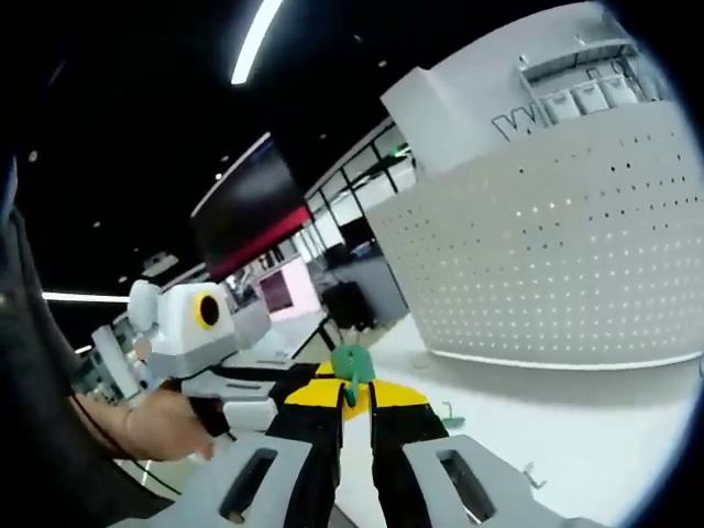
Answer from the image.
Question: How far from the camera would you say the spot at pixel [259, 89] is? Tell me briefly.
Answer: It's 64.8 inches away.

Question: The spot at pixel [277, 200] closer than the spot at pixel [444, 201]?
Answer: No.

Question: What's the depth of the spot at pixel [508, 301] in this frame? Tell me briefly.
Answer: The depth is 12.4 inches.

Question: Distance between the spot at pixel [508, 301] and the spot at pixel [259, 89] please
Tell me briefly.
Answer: My estimate is 102.8 inches.

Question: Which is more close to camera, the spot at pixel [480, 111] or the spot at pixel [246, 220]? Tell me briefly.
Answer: I'd say the spot at pixel [246, 220].

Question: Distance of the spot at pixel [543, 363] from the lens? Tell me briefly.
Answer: It's 11.5 inches away.

